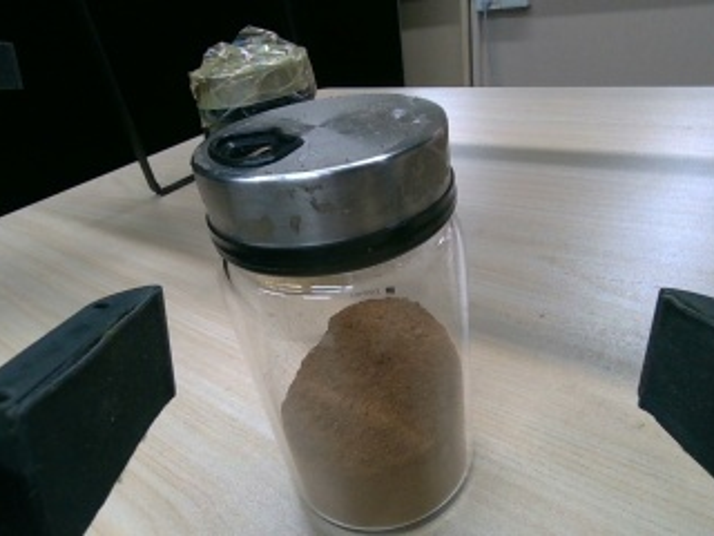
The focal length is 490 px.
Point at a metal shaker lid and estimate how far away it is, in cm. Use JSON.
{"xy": [324, 179], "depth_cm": 8.3}
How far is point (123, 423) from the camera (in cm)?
7.6
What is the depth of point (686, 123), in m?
0.37
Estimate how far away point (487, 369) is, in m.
0.18
